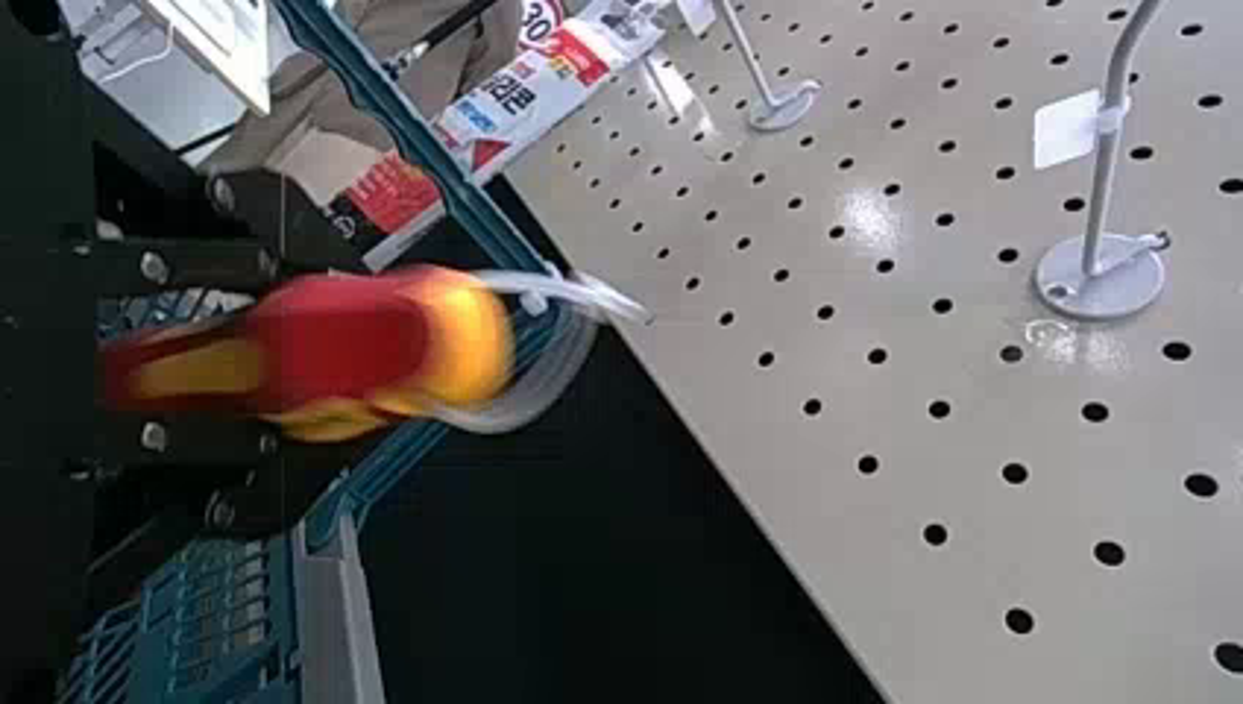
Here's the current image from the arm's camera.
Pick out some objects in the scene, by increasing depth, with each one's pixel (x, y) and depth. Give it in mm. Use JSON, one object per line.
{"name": "metal display hook", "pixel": [1097, 274], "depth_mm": 206}
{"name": "metal display hook", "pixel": [775, 112], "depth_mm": 336}

